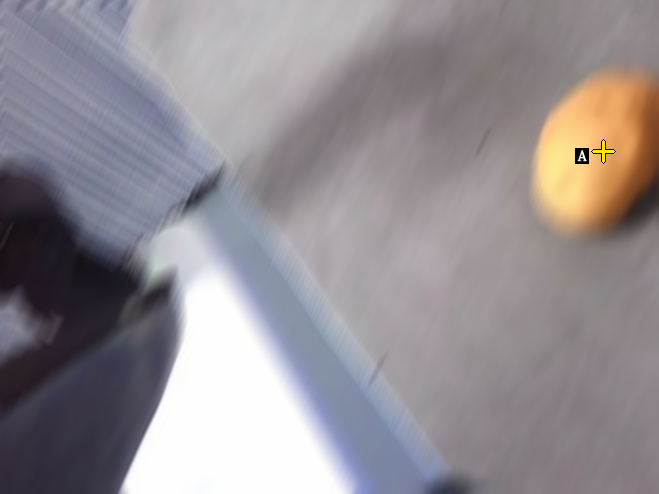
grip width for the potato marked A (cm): 6.6
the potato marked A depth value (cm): 38.1
